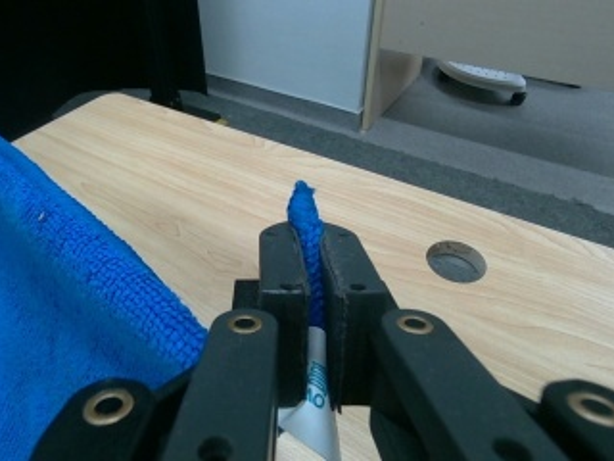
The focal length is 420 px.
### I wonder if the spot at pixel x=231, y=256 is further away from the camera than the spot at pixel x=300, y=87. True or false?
False.

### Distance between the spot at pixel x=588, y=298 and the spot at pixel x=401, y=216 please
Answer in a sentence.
A string stretched from the spot at pixel x=588, y=298 to the spot at pixel x=401, y=216 would measure 16.3 cm.

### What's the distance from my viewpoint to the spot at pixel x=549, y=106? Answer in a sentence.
The distance from the camera to the spot at pixel x=549, y=106 comes out to 176.7 cm.

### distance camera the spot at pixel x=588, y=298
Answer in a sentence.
The z-distance from the camera to the spot at pixel x=588, y=298 is 35.3 cm.

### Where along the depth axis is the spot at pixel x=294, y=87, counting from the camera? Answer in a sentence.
From the look of it, the spot at pixel x=294, y=87 is 169.7 cm from the camera.

